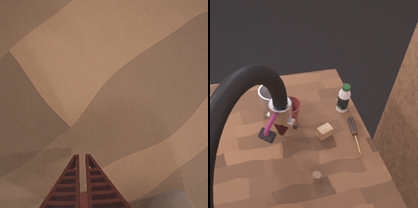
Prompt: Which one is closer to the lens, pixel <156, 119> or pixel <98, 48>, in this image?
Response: Going with pixel <98, 48>.

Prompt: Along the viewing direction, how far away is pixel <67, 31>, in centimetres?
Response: Approximately 9.3 centimeters.

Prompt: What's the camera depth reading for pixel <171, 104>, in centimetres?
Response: Depth: 12.2 centimeters.

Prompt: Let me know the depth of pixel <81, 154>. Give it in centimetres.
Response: Its depth is about 13.2 centimeters.

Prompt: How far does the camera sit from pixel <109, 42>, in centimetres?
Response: 9.9 centimeters.

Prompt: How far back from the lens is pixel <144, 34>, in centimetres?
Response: Maybe 9.9 centimeters.

